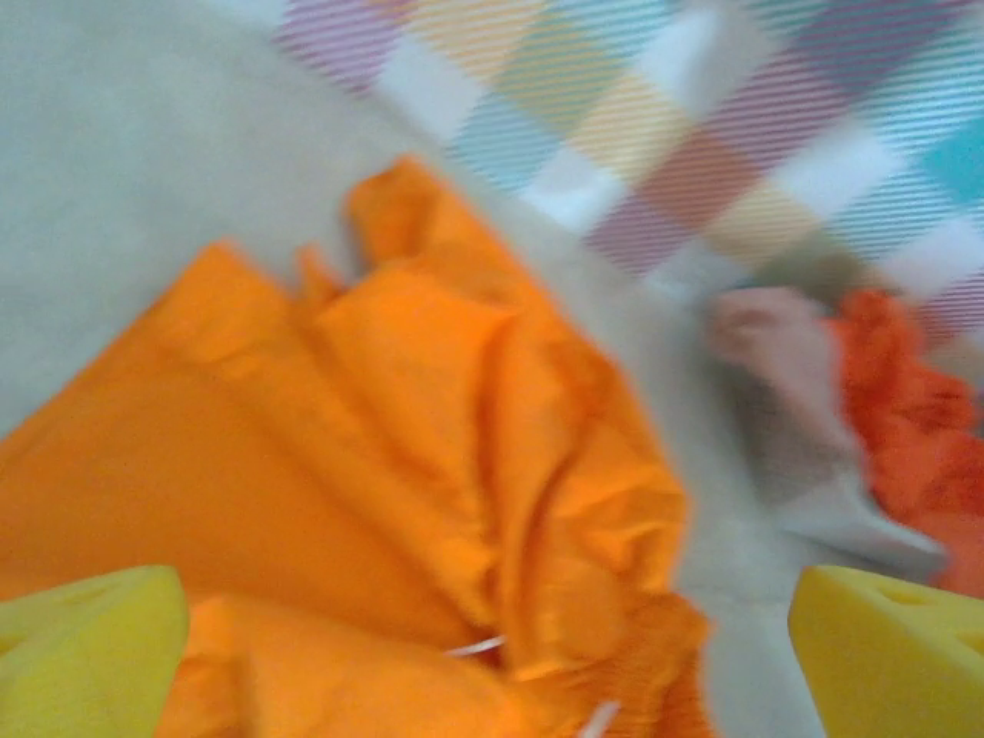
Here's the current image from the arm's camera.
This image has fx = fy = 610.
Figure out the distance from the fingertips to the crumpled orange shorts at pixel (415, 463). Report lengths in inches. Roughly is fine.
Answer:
10 inches
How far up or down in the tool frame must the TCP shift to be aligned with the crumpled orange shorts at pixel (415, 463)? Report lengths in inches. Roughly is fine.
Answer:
down 5 inches
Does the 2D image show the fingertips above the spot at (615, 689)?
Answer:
yes
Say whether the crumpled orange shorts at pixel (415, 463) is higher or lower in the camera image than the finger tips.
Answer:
higher
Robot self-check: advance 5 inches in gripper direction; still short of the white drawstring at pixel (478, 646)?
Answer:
yes
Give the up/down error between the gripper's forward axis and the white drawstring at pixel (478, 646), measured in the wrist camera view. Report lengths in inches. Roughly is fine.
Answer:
down 8 inches
